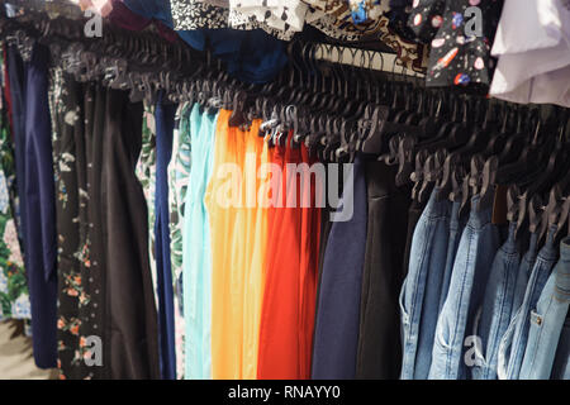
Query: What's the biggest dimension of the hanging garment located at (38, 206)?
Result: The longest side of the hanging garment located at (38, 206) is approximately 3.1 feet.
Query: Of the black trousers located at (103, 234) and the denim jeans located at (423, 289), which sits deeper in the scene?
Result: As for the black trousers located at (103, 234) and the denim jeans located at (423, 289), the farther away is the black trousers.
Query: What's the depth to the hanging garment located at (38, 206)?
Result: Relative to the camera, the hanging garment located at (38, 206) sits at a depth of 7.9 feet.
